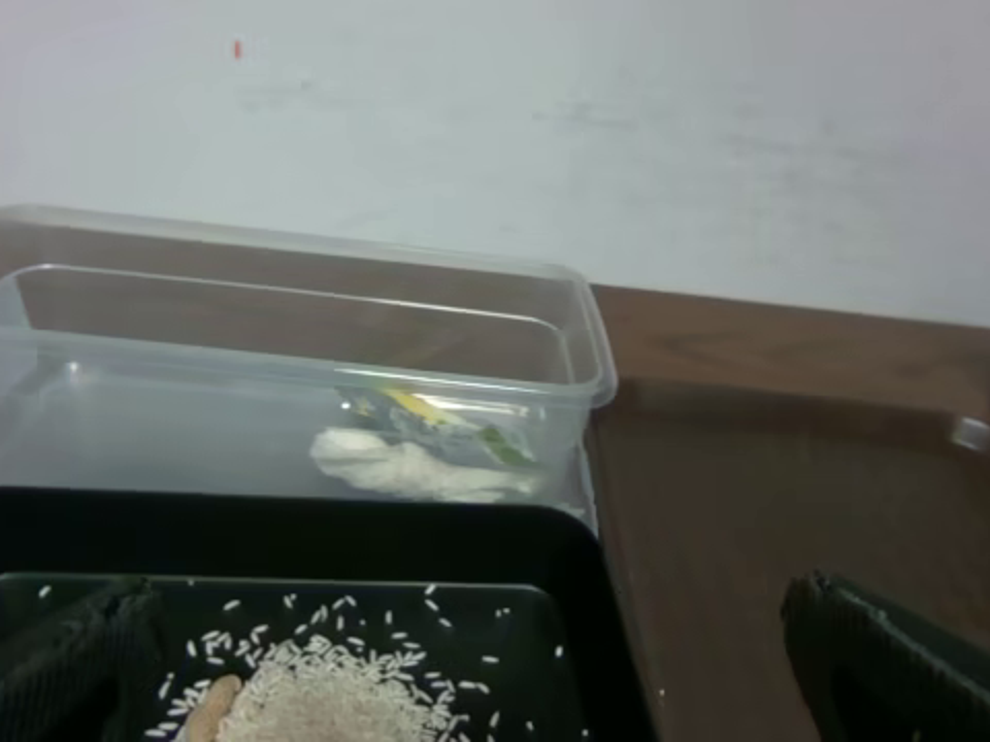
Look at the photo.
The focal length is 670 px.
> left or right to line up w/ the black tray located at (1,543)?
I'd say left.
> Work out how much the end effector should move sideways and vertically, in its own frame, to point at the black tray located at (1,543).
Go 196 mm left and 114 mm down.
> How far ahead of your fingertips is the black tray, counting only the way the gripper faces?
146 mm forward.
